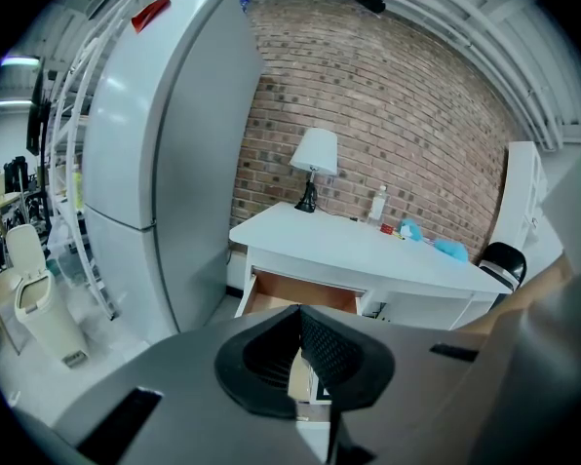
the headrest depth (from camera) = No headrest visible
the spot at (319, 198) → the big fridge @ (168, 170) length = 0.69 m
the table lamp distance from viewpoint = 0.56 m
